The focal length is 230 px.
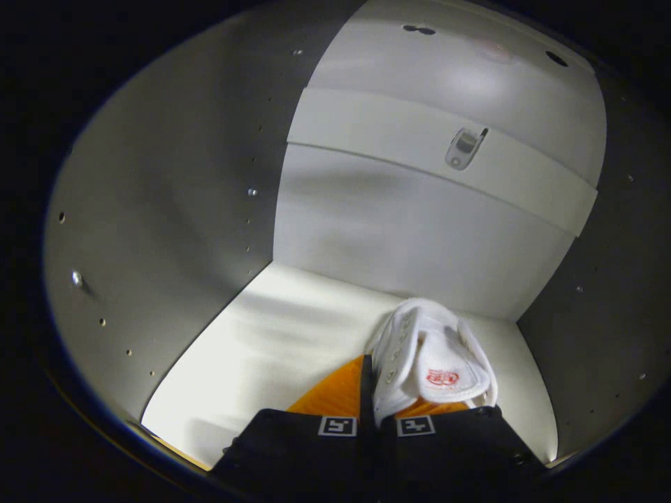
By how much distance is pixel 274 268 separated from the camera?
0.811 ft

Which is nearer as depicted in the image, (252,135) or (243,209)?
(252,135)

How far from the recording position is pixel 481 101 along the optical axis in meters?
0.125

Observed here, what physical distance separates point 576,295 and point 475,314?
0.430ft

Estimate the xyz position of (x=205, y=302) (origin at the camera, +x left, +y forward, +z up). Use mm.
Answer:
(105, 157, -43)

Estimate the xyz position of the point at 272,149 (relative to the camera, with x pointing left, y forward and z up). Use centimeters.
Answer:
(5.9, 17.7, 10.1)

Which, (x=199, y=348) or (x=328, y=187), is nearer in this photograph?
(x=199, y=348)

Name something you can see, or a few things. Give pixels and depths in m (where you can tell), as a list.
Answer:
- white shoe [430,349]
- shoe cabinet [171,230]
- shelf floor [276,342]: 0.156 m

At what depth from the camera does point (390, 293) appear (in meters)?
0.241

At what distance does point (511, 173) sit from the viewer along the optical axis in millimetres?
148

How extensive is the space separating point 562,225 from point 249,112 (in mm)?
308

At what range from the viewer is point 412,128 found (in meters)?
0.157

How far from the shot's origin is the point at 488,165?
0.152 metres

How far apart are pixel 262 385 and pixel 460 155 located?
0.814 ft

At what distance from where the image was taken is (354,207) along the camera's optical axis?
0.673 ft

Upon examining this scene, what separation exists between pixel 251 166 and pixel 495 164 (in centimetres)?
20.4

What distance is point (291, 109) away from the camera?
0.166m
